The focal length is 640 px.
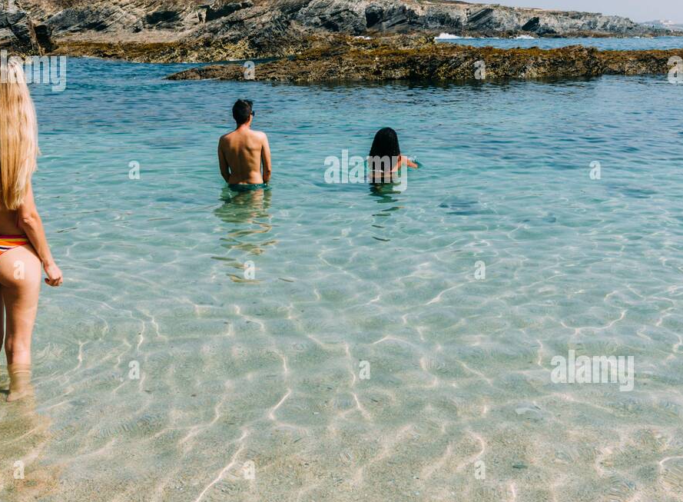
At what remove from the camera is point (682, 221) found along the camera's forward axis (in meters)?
9.68

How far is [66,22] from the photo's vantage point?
77.4 m

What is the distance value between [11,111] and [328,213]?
630 centimetres

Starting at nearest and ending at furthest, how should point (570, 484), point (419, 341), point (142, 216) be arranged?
point (570, 484) → point (419, 341) → point (142, 216)

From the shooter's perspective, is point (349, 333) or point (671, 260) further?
point (671, 260)

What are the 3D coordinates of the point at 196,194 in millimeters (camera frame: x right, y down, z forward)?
(-2604, -1017, 11565)

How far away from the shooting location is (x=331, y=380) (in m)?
5.48

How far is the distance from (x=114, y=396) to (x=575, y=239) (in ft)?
21.1

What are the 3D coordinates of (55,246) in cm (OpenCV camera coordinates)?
(-386, -7, 883)

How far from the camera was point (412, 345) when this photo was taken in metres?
6.07

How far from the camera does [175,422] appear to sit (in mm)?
4913

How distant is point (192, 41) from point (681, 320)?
211 ft

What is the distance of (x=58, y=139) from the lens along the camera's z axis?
17604mm

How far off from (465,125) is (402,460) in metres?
16.2

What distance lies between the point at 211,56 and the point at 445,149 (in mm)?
38685

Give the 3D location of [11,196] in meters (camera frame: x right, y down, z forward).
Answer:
(-2.33, -0.39, 4.59)

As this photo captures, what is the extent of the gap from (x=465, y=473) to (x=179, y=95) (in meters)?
26.3

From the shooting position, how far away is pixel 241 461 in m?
4.46

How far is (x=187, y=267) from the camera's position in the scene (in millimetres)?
8089

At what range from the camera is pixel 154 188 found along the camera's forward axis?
12.0 metres

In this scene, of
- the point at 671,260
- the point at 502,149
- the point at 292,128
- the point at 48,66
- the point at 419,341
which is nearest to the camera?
the point at 419,341

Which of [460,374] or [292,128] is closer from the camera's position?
[460,374]
